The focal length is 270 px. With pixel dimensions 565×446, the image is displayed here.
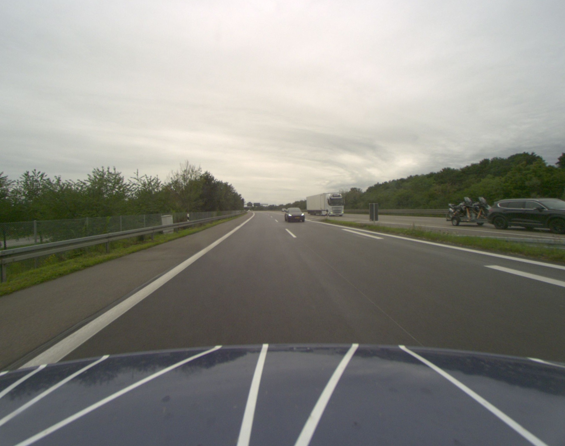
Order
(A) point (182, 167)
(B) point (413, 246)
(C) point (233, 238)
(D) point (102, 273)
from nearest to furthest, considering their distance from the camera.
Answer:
1. (D) point (102, 273)
2. (B) point (413, 246)
3. (C) point (233, 238)
4. (A) point (182, 167)

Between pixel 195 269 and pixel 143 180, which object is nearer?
pixel 195 269

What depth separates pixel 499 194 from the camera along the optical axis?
2756 centimetres

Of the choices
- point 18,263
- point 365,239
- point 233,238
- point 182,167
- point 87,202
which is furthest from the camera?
point 182,167

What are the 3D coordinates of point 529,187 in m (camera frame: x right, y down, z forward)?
(21.92, -3.20, 25.09)

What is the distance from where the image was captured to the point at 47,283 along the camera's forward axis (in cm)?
616

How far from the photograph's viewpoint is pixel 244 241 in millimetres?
13703

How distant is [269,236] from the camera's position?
15710 millimetres

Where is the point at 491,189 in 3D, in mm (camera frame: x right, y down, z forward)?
(21834, -3585, 29316)

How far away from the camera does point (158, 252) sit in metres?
11.0

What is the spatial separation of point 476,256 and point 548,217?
9321 millimetres

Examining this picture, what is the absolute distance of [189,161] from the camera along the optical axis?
3170cm

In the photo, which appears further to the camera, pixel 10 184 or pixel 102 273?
pixel 10 184

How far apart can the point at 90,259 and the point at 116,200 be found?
50.8 ft

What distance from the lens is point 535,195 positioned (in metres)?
24.3

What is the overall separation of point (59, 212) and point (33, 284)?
17.9 m

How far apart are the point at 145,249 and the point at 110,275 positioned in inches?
180

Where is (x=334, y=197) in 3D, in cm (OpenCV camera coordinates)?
(887, -444, 4669)

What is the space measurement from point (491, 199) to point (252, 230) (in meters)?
25.5

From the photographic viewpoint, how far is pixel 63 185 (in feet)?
63.6

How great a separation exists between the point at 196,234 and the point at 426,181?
43.2 metres

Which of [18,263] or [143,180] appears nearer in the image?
[18,263]

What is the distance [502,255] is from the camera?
334 inches
